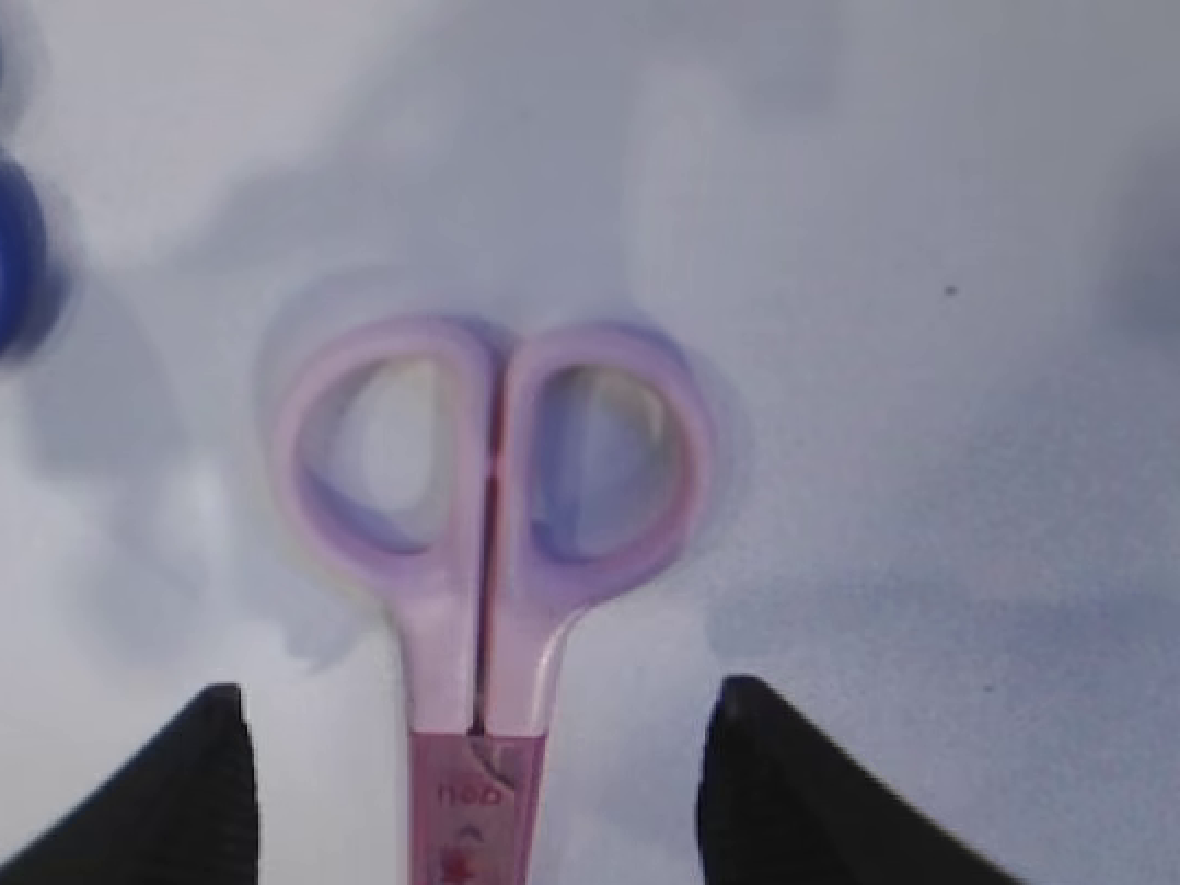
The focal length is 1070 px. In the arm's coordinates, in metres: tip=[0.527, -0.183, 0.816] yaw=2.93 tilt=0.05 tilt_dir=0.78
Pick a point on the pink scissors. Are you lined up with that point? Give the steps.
Pink scissors: at (484, 590)
Going straight down, the gripper lands at: (476, 620)
Gap right in the image ~ 0.000 m
Gap up in the image ~ 0.003 m
Image right, in the arm's axes = (cos(yaw), sin(yaw)) = (cos(2.93), sin(2.93)) = (-0.978, 0.210)
Image up, in the arm's axes = (-sin(yaw), cos(yaw)) = (-0.210, -0.978)
Move = gap right * image right + gap up * image up = 0.000 * (-0.978, 0.210) + 0.003 * (-0.210, -0.978) = (-0.001, -0.003) m
Target = tip + move = (0.527, -0.183) + (-0.001, -0.003) = (0.526, -0.186) m
Distance to move = sqrt((-0.001)**2 + (-0.003)**2) = 0.003 m
Lined up (within 0.02 m)? 0.003 < 0.02, so yes
